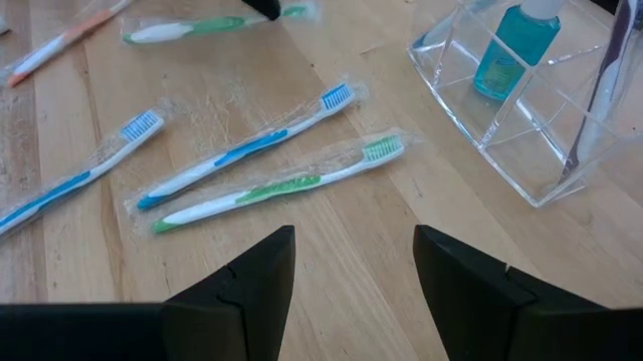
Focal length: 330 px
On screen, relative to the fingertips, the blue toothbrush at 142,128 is higher.
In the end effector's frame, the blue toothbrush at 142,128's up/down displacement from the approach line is 0.3 inches up.
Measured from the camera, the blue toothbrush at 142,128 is 9.8 inches away.
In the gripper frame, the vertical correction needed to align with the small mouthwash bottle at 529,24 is 3.1 inches up.
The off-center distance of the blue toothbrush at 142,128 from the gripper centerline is 5.9 inches to the left.
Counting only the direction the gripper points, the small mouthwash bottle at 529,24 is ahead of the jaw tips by 5.3 inches.
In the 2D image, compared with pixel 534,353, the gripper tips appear higher.
